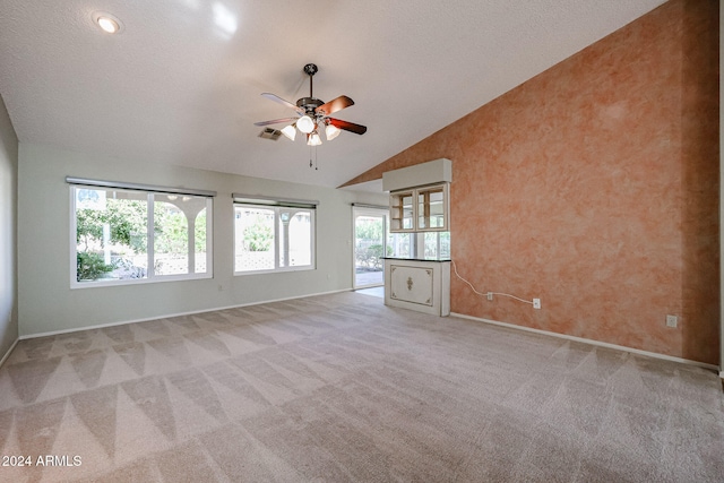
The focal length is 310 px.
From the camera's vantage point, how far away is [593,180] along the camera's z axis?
11.8 ft

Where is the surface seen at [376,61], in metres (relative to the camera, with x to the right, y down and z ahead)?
(0.16, -2.00, 3.45)

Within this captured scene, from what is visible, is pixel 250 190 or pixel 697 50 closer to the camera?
pixel 697 50

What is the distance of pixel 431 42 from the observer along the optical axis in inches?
129

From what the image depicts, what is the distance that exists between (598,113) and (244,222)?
18.2ft

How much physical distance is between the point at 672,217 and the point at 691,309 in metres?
0.91

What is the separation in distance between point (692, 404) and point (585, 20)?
144 inches

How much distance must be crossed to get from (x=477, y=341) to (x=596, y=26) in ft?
12.2

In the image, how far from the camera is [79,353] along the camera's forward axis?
3.37 meters

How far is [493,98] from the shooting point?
14.6 feet

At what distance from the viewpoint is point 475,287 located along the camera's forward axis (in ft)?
15.4

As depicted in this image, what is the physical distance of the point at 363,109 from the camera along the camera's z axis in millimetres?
4293

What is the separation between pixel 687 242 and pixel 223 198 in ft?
20.4

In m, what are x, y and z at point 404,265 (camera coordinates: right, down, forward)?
(0.74, 0.41, 5.40)

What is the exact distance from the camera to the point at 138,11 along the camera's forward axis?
247 centimetres

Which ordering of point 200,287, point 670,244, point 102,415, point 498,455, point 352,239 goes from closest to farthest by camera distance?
point 498,455 → point 102,415 → point 670,244 → point 200,287 → point 352,239

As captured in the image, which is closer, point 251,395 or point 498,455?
point 498,455

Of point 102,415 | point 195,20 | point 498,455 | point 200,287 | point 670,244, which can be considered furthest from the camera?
point 200,287

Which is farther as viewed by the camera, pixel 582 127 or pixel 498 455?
pixel 582 127

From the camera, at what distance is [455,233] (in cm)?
497

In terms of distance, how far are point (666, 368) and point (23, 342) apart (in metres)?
7.04

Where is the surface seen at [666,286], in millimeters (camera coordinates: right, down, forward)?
(3104, 461, 3156)

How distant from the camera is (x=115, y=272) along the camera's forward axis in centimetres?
456
